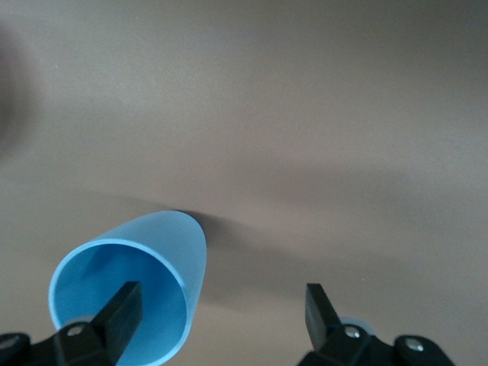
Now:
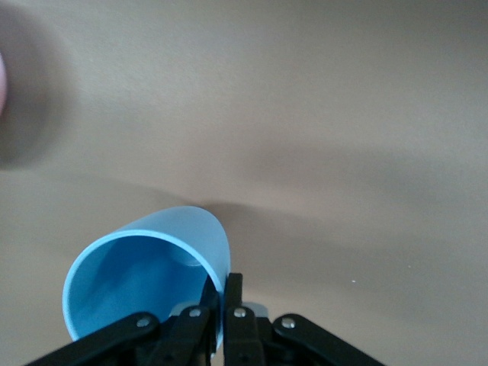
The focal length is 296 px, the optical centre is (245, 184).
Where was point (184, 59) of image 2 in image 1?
[146, 69]
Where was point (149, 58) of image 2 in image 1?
[113, 66]
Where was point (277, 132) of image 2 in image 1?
[235, 142]
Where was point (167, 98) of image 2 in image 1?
[128, 106]
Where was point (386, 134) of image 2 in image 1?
[340, 149]
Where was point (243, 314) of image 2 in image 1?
on the gripper
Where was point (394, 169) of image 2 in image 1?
[348, 183]
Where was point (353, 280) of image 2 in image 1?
hidden
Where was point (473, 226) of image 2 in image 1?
[426, 242]
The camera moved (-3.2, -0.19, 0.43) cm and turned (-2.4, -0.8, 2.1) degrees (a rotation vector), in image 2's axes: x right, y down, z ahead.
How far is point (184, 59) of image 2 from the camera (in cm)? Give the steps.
Same point in image 1: (146, 69)
Lens distortion: small
Without the rotation = (146, 69) rotated by (2.4, 0.8, -2.1) degrees = (145, 59)
Disparity in x = 145 - 184 = -39 px
Pixels from centre = 145 - 245 = -100 px
Depth = (focal length * move right - pixels from centre * move ahead) / disparity = (296 * (-3.2) - (-100) * 0.43) / (-39) = (-947.2 - (-43)) / (-39) = -904.2 / (-39) = 23.2 cm
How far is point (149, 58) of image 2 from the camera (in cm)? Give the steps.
Same point in image 1: (113, 66)
Lens distortion: small
Without the rotation = (113, 66) rotated by (2.4, 0.8, -2.1) degrees = (111, 57)
Disparity in x = 111 - 149 = -38 px
Pixels from centre = 111 - 245 = -134 px
Depth = (focal length * move right - pixels from centre * move ahead) / disparity = (296 * (-3.2) - (-134) * 0.43) / (-38) = (-947.2 - (-57.62)) / (-38) = -889.58 / (-38) = 23.4 cm
